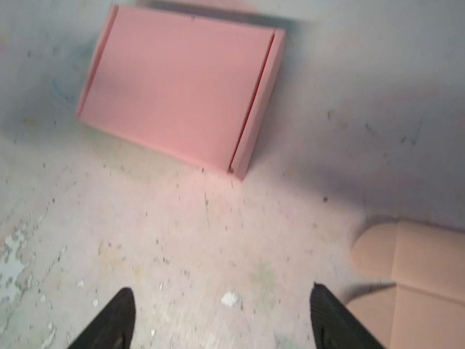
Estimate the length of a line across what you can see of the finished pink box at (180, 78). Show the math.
Actual size: about 10.5 cm
Opposite edges: (158, 150), (200, 16)
Size in pixels = sqrt((200 - 158)^2 + (150 - 16)^2) = 140 px
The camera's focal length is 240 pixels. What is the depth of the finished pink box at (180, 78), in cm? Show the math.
Distance from the camera = focal length * actual size / size in pixels = 240 * 10.5 / 140 = 18.0 cm
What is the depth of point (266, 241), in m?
0.195
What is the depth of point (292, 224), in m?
0.192
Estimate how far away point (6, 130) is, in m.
0.297
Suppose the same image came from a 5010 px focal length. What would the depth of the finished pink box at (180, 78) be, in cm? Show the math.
Distance from the camera = focal length * actual size / size in pixels = 5010 * 10.5 / 140 = 375.8 cm
